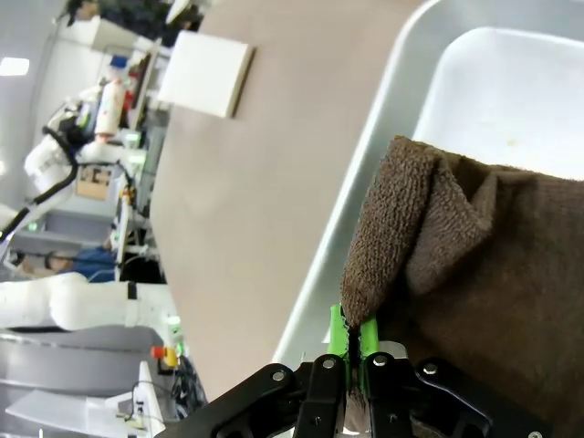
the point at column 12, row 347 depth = 248.3 cm.
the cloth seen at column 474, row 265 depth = 11.3 cm.
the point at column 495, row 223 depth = 10.8 cm.
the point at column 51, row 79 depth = 392.3 cm.
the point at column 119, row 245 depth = 213.7 cm.
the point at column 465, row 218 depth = 9.7 cm.
